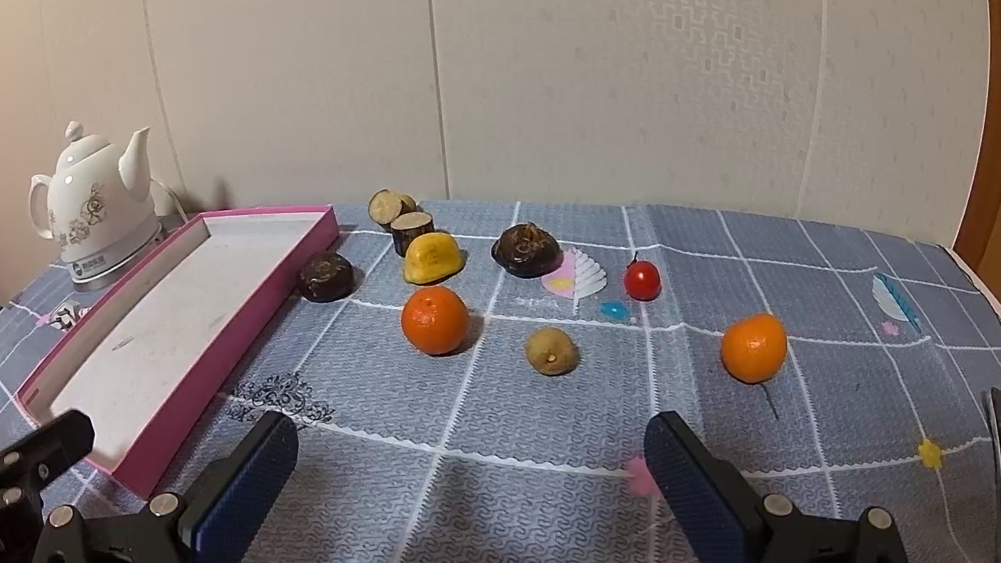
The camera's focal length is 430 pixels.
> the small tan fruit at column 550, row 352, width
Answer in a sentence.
I'd put it at 2.7 centimetres.
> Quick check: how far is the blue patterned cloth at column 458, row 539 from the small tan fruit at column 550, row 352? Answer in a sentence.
The distance is about 10.8 centimetres.
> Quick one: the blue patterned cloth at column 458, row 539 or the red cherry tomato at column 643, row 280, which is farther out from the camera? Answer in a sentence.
That would be the red cherry tomato.
